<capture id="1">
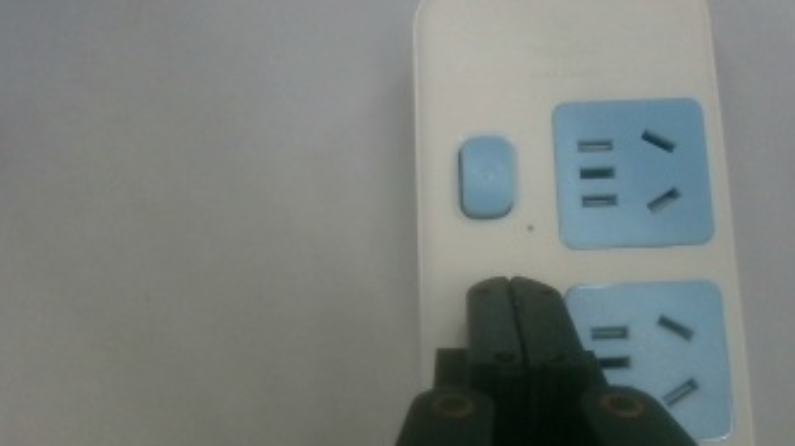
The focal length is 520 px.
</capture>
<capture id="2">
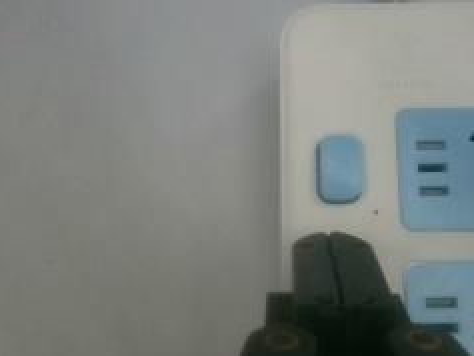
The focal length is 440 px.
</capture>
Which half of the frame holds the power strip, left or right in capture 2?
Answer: right
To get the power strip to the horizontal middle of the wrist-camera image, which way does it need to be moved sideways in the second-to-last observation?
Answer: left
